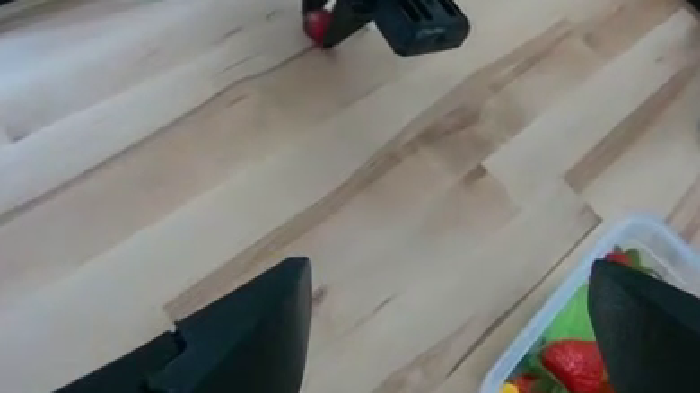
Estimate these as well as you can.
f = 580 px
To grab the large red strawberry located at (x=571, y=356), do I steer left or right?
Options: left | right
right
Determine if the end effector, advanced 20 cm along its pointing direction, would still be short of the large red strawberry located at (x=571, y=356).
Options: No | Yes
No
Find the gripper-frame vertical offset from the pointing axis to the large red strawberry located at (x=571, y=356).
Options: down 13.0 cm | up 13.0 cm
down 13.0 cm
